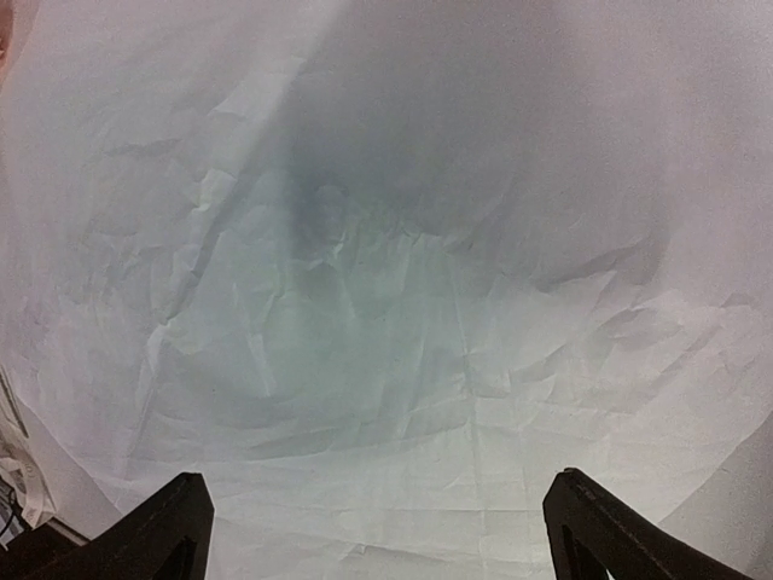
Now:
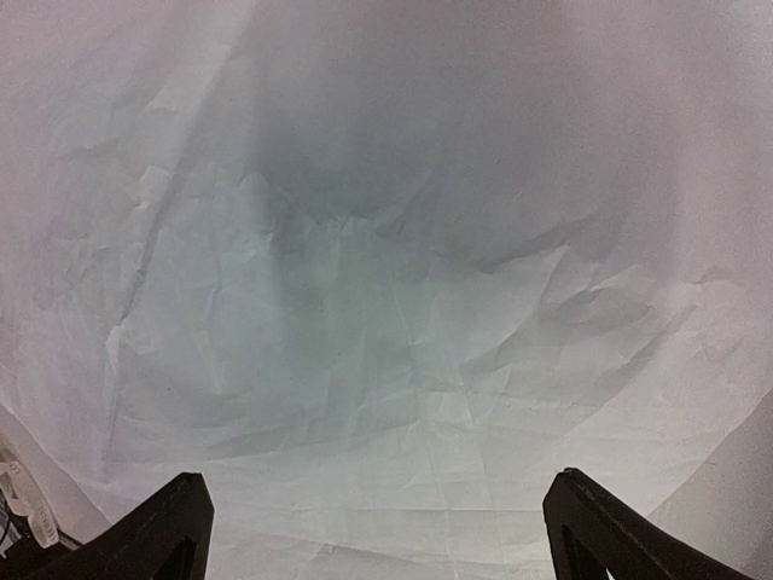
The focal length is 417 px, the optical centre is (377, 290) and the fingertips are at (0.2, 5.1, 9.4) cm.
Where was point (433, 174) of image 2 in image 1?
[503, 200]
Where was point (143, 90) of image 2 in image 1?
[208, 93]
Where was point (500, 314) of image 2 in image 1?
[552, 329]
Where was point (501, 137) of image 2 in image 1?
[566, 169]
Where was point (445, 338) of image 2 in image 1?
[499, 349]
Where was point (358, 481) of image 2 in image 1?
[401, 482]
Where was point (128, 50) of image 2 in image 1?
[192, 52]
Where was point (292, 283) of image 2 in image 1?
[357, 293]
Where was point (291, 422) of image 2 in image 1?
[341, 425]
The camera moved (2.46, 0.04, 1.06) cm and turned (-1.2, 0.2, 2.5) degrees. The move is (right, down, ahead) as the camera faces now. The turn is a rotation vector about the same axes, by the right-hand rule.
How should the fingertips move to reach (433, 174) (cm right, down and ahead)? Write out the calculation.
Same point in image 1: (503, 200)
Lens distortion: small
Corrected for the turn = (503, 200) rotated by (1.2, -0.2, -2.5) degrees = (498, 186)
Disparity in x = 498 - 433 = 65 px
Pixels from centre = 498 - 377 = 121 px
Depth = (focal length * move right - pixels from centre * move ahead) / disparity = (417 * 2.46 - 121 * 1.06) / 65 = (1025.82 - 128.26) / 65 = 897.56 / 65 = 13.8 cm
Right of the camera = (x - centre x) * depth / focal length = (433 - 377) * 13.8 / 417 = 1.9 cm
Down from the camera = (y - centre y) * depth / focal length = (174 - 290) * 13.8 / 417 = -3.8 cm
Offset = (right, down, depth) - fingertips = (1.9, -3.8, 13.8) - (0.2, 5.1, 9.4) = (1.7, -8.9, 4.4) cm
Is that point where the fingertips would close? no
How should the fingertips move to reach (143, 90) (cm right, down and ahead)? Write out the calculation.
Same point in image 1: (208, 93)
Lens distortion: too large to triangulate
Depth ≈ 15.6 cm
Right of the camera ≈ -10.8 cm
Down from the camera ≈ -9.2 cm
Offset = (right, down, depth) - fingertips = (-10.8, -9.2, 15.6) - (0.2, 5.1, 9.4) = (-11.0, -14.3, 6.2) cm
Is that point where the fingertips would close? no
